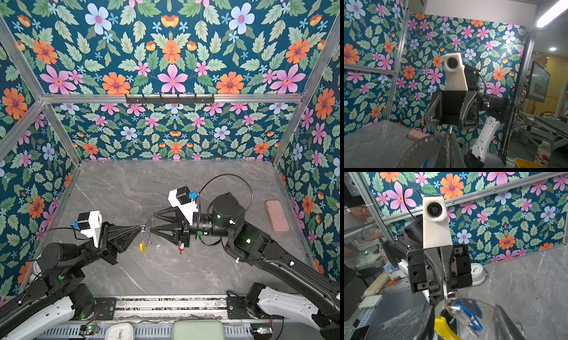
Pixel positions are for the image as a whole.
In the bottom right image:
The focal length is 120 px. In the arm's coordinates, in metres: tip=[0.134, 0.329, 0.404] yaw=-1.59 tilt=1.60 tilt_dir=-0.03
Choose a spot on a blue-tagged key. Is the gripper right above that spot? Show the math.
Blue-tagged key: pixel (469, 317)
Where the gripper would land: (466, 325)
Error right in the image ≈ 0.003 m
Error up in the image ≈ 0.004 m
Image right, in the arm's axes = (cos(yaw), sin(yaw)) = (cos(-1.59), sin(-1.59)) = (-0.019, -1.000)
Image up, in the arm's axes = (-sin(yaw), cos(yaw)) = (1.000, -0.019)
Move = error right × image right + error up × image up = 0.003 × (-0.019, -1.000) + 0.004 × (1.000, -0.019) = (0.004, -0.003) m
New position = tip + move = (0.134, 0.329) + (0.004, -0.003) = (0.138, 0.326) m
Distance to move = √(0.004² + (-0.003)²) = 0.005 m
Lined up (within 0.02 m)? 0.005 < 0.02, so yes
